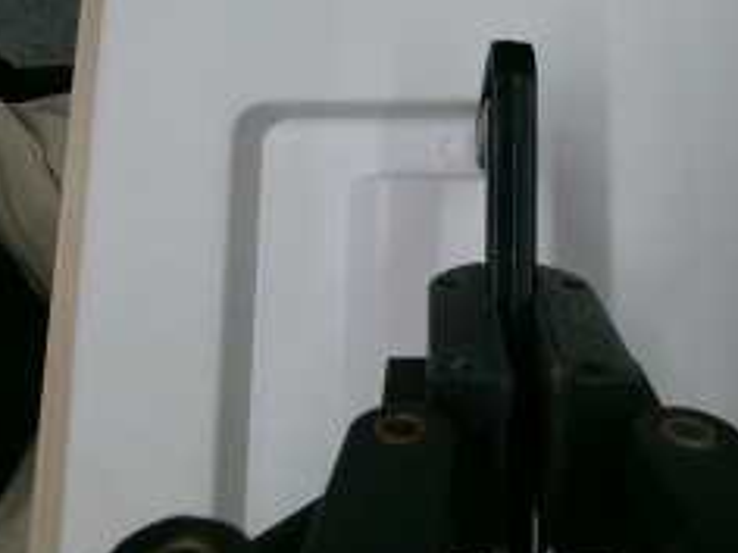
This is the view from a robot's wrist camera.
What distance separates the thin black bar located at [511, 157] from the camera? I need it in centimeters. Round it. 9
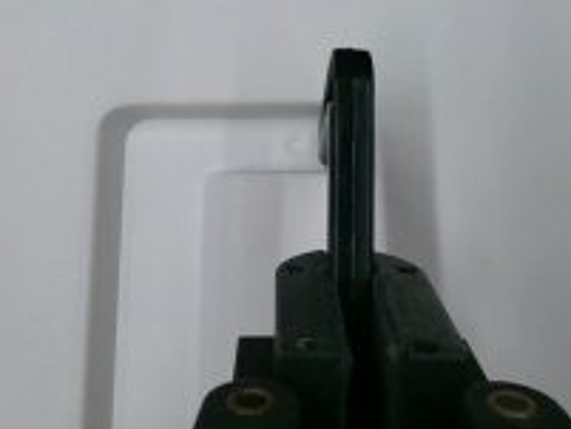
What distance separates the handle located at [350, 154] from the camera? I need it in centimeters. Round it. 9
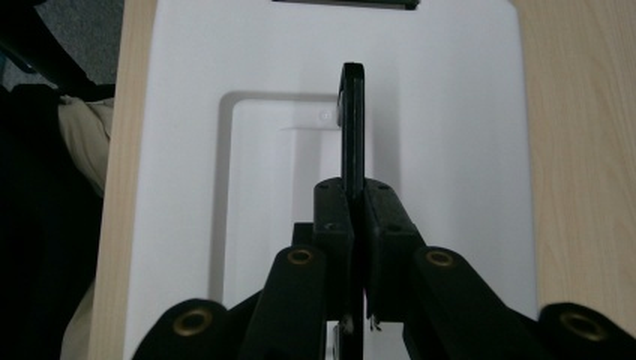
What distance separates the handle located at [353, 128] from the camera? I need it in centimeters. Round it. 10
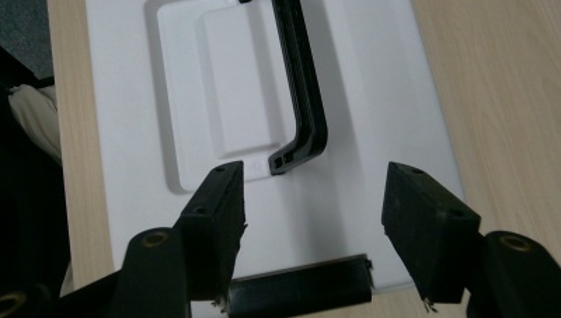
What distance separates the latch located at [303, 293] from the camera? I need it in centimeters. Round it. 14
